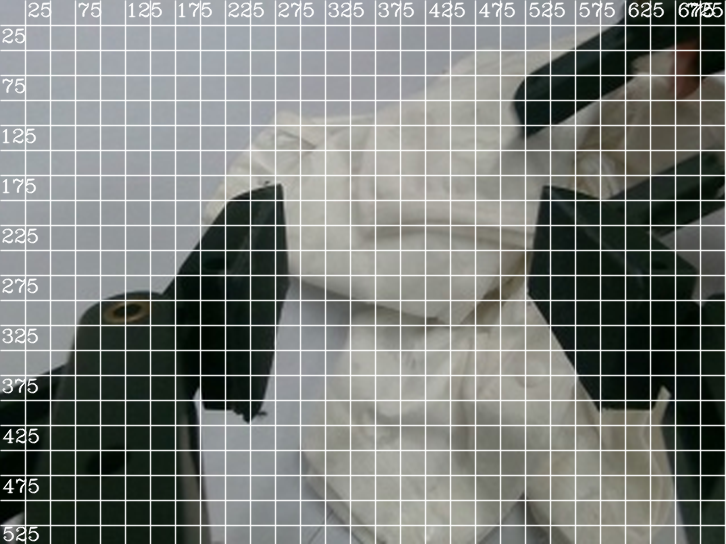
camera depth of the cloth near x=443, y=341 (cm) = 20.4
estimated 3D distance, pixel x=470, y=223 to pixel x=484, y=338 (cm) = 4.6
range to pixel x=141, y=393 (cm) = 6.3
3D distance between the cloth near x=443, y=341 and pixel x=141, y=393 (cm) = 15.5
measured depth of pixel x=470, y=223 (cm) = 17.7
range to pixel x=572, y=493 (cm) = 17.6
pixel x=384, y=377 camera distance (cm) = 19.4
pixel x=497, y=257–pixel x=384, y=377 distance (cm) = 6.4
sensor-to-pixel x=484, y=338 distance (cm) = 19.0
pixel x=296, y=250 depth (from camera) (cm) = 20.1
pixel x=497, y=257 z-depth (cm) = 18.3
